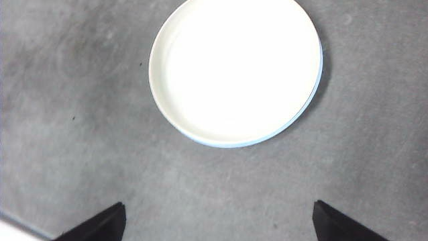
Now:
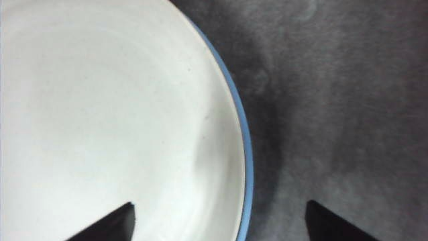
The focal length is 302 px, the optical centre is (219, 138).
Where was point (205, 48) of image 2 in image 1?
[306, 25]
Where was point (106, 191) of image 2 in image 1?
[243, 87]
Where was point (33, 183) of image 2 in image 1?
[205, 81]
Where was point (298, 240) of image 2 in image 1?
[335, 108]
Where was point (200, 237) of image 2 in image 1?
[289, 103]
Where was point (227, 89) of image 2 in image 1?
[313, 40]
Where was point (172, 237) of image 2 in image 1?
[275, 105]
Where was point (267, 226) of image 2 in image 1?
[321, 103]
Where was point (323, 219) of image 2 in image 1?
on the gripper
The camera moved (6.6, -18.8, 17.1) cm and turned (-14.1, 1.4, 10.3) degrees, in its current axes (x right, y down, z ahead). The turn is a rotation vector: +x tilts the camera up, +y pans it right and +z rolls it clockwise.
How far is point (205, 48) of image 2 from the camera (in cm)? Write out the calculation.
Same point in image 1: (306, 25)
Lens distortion: small
Corrected for the turn = (306, 25) rotated by (14.1, -1.4, -10.3) degrees = (278, -85)
Parallax in y = -85 − 48 = -133 px
Pixels from centre = -85 − 138 = -223 px
Depth = (focal length × move down − pixels from centre × move ahead) / parallax = (302 × (-18.8) − (-223) × 17.1) / (-133) = (-5677.6 − (-3813.3)) / (-133) = -1864.3 / (-133) = 14.0 cm
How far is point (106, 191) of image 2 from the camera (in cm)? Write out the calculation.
Same point in image 1: (243, 87)
Lens distortion: small
Corrected for the turn = (243, 87) rotated by (14.1, -1.4, -10.3) degrees = (220, 3)
Parallax in y = 3 − 191 = -188 px
Pixels from centre = 3 − 138 = -135 px
Depth = (focal length × move down − pixels from centre × move ahead) / parallax = (302 × (-18.8) − (-135) × 17.1) / (-188) = (-5677.6 − (-2308.5)) / (-188) = -3369.1 / (-188) = 17.9 cm
